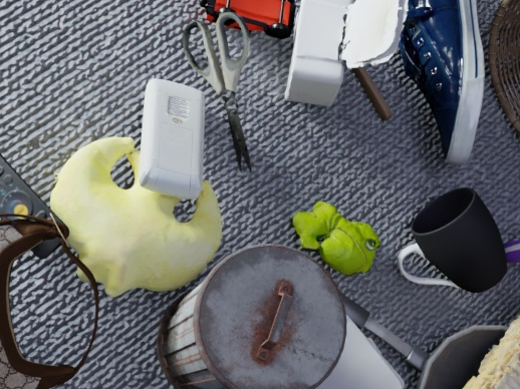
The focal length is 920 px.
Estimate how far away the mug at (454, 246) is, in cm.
102.6
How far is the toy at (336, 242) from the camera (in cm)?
98.7
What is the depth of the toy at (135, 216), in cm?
88.5
